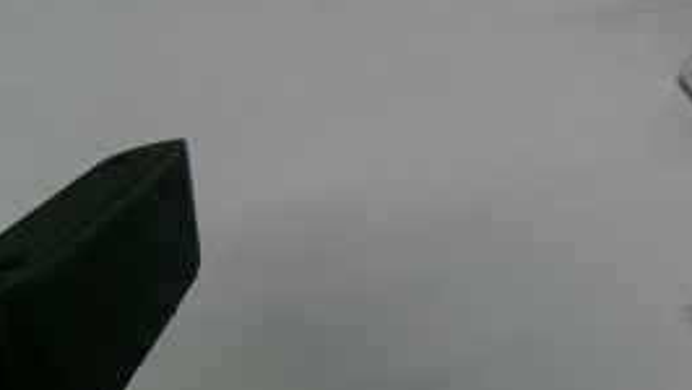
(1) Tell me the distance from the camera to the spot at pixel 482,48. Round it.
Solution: 0.22 m.
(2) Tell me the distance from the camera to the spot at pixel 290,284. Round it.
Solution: 0.17 m.
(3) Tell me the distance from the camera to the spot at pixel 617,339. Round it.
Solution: 0.16 m.
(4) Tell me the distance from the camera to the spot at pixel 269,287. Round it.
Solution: 0.17 m.
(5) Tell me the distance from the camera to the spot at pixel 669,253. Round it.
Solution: 0.18 m.
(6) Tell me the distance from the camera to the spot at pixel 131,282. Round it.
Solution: 0.08 m.
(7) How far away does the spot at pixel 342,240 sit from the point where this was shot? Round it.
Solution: 0.18 m.
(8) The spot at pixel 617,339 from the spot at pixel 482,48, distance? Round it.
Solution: 0.12 m.
